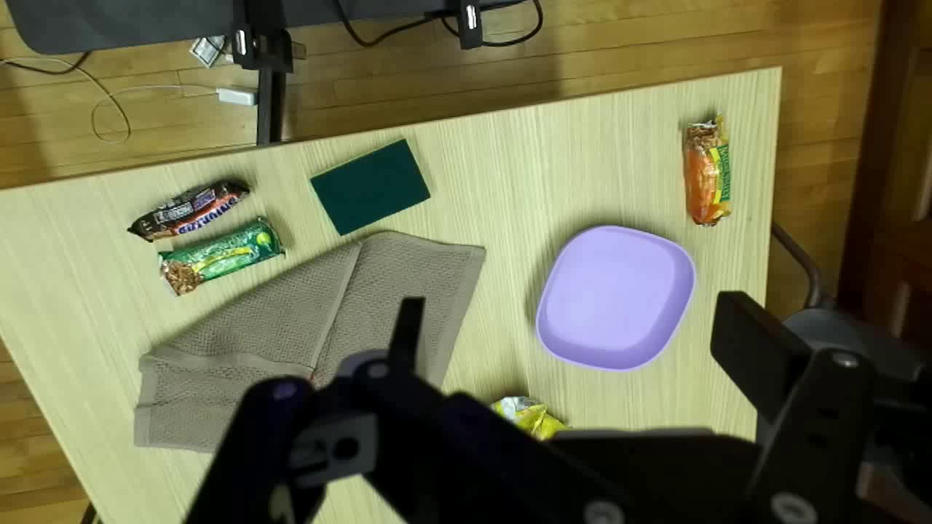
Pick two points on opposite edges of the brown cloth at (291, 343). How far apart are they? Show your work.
Real size ≈ 41.1 cm
Endpoints: (141, 388), (473, 289)
Size in pixels = √((473 − 141)² + (388 − 289)²) = 346 px
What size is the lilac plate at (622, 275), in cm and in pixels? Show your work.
Real size ≈ 18.2 cm
Endpoints: (592, 367), (638, 231)
Size in pixels = √((638 − 592)² + (367 − 231)²) = 144 px
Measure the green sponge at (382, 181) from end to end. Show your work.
Real size ≈ 10.8 cm
Endpoints: (324, 207), (417, 167)
Size in pixels = √((417 − 324)² + (207 − 167)²) = 101 px
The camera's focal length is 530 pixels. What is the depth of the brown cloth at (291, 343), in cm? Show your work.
Depth = focal length × real size ÷ size in pixels = 530 × 41.1 ÷ 346 = 63.0 cm
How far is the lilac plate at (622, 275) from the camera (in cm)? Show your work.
Depth = focal length × real size ÷ size in pixels = 530 × 18.2 ÷ 144 = 67.0 cm
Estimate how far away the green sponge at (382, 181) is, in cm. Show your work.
Depth = focal length × real size ÷ size in pixels = 530 × 10.8 ÷ 101 = 56.7 cm
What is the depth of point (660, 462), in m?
0.087
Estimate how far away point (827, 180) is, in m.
1.445
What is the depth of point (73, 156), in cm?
121.4
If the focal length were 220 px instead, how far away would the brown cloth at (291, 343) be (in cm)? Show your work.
Depth = focal length × real size ÷ size in pixels = 220 × 41.1 ÷ 346 = 26.1 cm
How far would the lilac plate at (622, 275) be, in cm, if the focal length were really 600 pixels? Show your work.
Depth = focal length × real size ÷ size in pixels = 600 × 18.2 ÷ 144 = 75.8 cm
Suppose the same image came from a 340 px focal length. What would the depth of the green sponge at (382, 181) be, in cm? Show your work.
Depth = focal length × real size ÷ size in pixels = 340 × 10.8 ÷ 101 = 36.4 cm
